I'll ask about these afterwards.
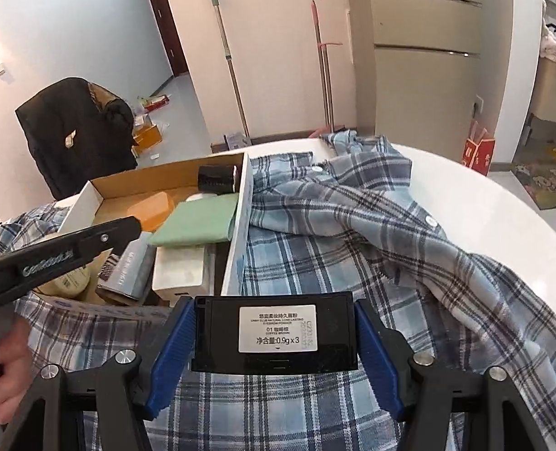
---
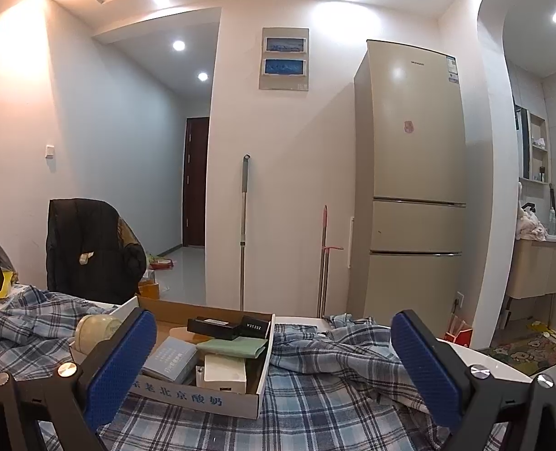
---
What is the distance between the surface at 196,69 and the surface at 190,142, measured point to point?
153.0 centimetres

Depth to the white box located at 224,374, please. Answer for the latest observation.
25.9 centimetres

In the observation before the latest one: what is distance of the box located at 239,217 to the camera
23.6 centimetres

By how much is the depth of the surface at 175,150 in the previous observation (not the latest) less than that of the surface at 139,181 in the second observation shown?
107.3 centimetres

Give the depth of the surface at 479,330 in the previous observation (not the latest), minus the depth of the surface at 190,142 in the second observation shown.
-414.5 centimetres

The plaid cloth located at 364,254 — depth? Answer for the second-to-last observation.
23.7 centimetres

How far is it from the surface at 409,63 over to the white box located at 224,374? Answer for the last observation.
147.1 centimetres

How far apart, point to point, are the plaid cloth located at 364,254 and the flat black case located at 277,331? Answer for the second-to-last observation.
15.5 centimetres

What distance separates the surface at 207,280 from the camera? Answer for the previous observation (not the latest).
21.3 centimetres

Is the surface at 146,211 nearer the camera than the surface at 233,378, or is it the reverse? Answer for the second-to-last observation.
The surface at 233,378

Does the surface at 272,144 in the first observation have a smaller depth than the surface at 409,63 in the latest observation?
Yes

